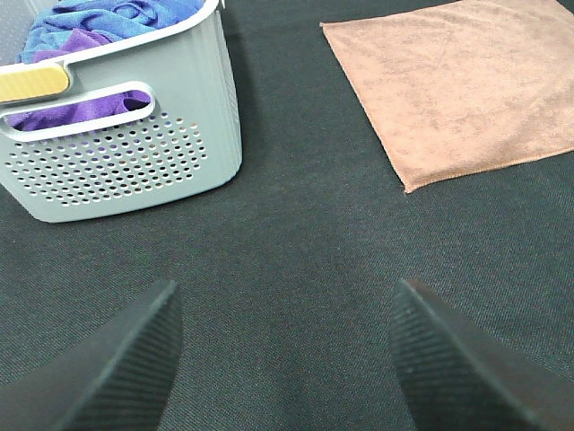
Q1. How much more must the gripper move forward for its fingers to be level with the basket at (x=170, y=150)? (Unit: millimeters)
A1. 300

Q2. To grab the basket, do I steer left or right?
A2. left

